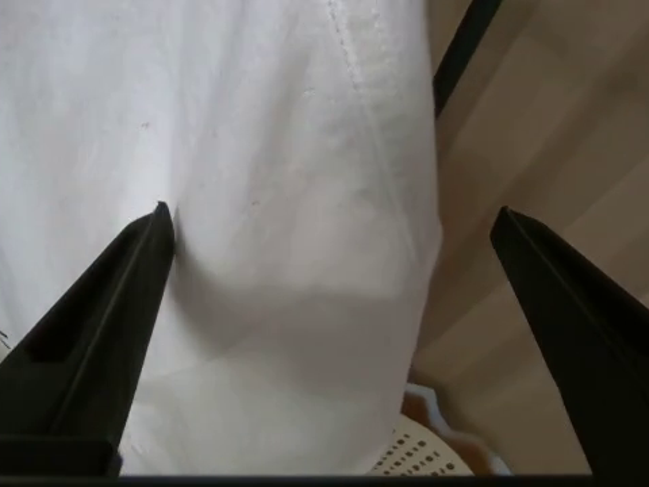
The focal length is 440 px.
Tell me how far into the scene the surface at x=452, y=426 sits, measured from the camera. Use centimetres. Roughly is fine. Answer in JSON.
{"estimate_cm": 122}
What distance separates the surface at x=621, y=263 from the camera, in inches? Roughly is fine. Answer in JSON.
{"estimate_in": 27}
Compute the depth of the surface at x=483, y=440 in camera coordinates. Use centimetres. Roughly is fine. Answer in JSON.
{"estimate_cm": 120}
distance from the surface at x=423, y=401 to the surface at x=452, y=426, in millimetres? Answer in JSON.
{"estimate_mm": 103}
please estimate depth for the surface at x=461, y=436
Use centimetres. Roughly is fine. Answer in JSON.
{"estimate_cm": 121}
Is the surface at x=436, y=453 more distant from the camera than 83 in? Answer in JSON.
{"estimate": false}
